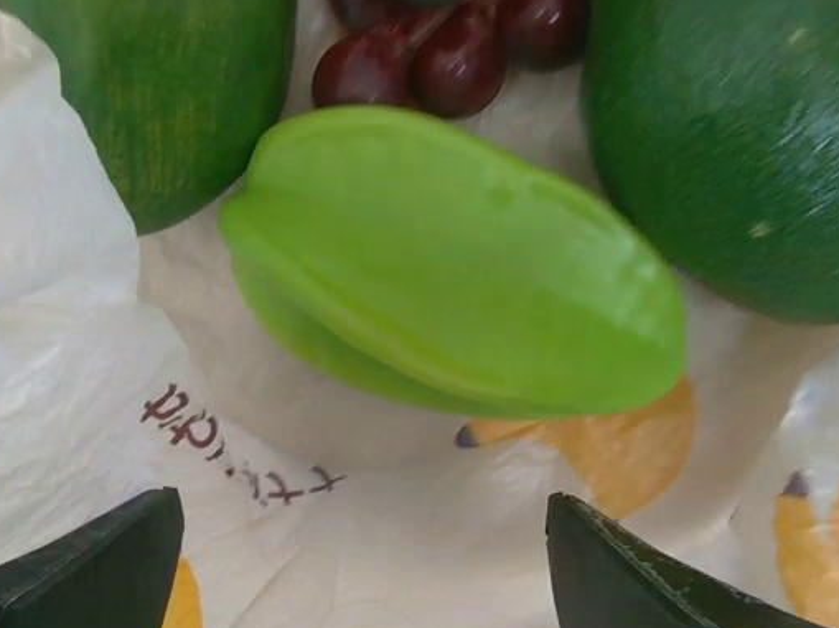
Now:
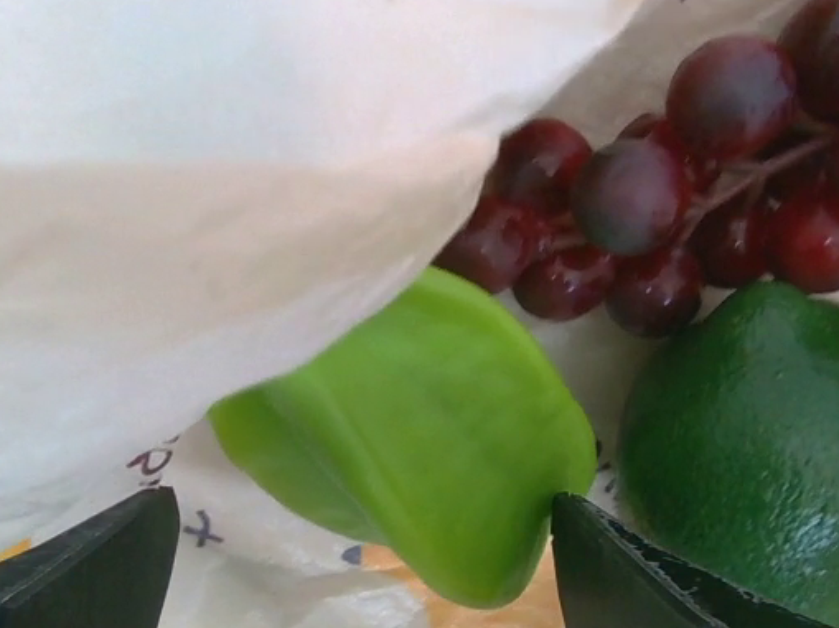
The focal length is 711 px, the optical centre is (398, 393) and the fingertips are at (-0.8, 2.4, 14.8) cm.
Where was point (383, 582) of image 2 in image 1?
[506, 445]
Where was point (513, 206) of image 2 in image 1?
[361, 34]
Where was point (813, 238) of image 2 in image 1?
out of view
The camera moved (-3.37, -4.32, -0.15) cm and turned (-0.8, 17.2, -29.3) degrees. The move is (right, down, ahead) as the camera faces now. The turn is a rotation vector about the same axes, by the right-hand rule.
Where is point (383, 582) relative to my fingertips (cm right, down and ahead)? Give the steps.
Same point in image 1: (506, 445)
Lens distortion: small
Corrected for the turn = (506, 445) rotated by (0.8, -17.2, 29.3) degrees = (263, 428)
Disparity in y = 428 - 582 = -154 px
Pixels from centre = 428 - 393 = 35 px
Depth = (focal length * move down - pixels from centre * move ahead) / disparity = (711 * (-4.32) - 35 * (-0.15)) / (-154) = (-3071.52 - (-5.25)) / (-154) = -3066.27 / (-154) = 19.9 cm
Right of the camera = (x - centre x) * depth / focal length = (383 - 398) * 19.9 / 711 = -0.4 cm
Down from the camera = (y - centre y) * depth / focal length = (582 - 393) * 19.9 / 711 = 5.3 cm
From the fingertips = (right, down, depth) - fingertips = (-0.4, 5.3, 19.9) - (-0.8, 2.4, 14.8) = (0.4, 2.9, 5.1) cm
Would closing now pinch that exact spot? no
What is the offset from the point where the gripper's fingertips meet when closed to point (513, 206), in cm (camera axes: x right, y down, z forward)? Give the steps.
Same point in image 1: (361, 34)
Lens distortion: small
Corrected for the turn = (361, 34) rotated by (0.8, -17.2, 29.3) degrees = (341, -12)
Disparity in y = -12 - 206 = -218 px
Pixels from centre = -12 - 393 = -405 px
Depth = (focal length * move down - pixels from centre * move ahead) / disparity = (711 * (-4.32) - (-405) * (-0.15)) / (-218) = (-3071.52 - 60.75) / (-218) = -3132.27 / (-218) = 14.4 cm
Right of the camera = (x - centre x) * depth / focal length = (513 - 398) * 14.4 / 711 = 2.3 cm
Down from the camera = (y - centre y) * depth / focal length = (206 - 393) * 14.4 / 711 = -3.8 cm
From the fingertips = (right, down, depth) - fingertips = (2.3, -3.8, 14.4) - (-0.8, 2.4, 14.8) = (3.1, -6.2, -0.4) cm
Would closing now pinch that exact spot? no
